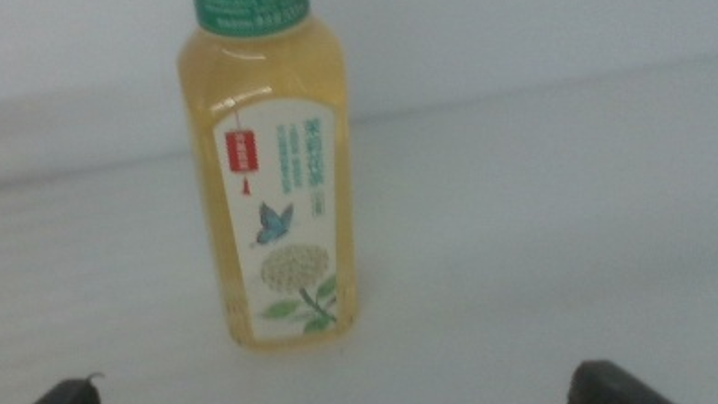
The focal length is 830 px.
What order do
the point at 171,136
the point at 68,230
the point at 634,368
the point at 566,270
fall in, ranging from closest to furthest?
1. the point at 634,368
2. the point at 566,270
3. the point at 68,230
4. the point at 171,136

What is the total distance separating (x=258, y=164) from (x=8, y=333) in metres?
0.169

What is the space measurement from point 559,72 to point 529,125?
0.182ft

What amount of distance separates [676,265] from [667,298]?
2.6 centimetres

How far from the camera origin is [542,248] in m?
0.418

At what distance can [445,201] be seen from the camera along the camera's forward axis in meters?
0.450

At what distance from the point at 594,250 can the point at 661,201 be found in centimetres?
5.9

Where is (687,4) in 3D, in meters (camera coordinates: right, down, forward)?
(0.202, -0.122, 0.533)

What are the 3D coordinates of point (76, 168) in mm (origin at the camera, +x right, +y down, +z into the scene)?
(-169, -20, 489)

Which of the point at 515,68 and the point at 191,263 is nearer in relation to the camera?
the point at 191,263

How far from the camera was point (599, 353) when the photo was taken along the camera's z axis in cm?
36.2

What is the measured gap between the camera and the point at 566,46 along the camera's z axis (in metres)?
0.532

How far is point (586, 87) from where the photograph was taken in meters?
0.539

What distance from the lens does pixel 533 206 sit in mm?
445

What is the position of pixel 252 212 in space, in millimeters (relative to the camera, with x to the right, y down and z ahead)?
(-41, 4, 319)

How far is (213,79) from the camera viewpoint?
293 mm

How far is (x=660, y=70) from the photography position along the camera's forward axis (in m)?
0.552

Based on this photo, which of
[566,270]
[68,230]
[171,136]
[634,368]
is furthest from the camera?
[171,136]

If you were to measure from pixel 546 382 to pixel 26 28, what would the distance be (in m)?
0.314

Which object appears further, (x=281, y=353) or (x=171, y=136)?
(x=171, y=136)

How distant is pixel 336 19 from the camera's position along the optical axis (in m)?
0.479

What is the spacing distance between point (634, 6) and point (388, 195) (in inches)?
8.00

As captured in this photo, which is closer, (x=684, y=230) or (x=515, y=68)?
(x=684, y=230)
